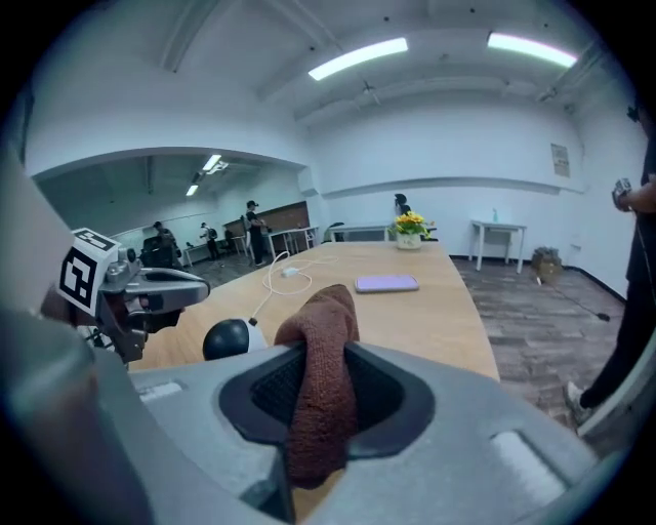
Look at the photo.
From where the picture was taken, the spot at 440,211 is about 2.3 meters away.
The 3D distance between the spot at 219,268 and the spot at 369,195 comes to 4.6 meters.
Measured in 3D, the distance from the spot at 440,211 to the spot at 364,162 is 1.7 meters.
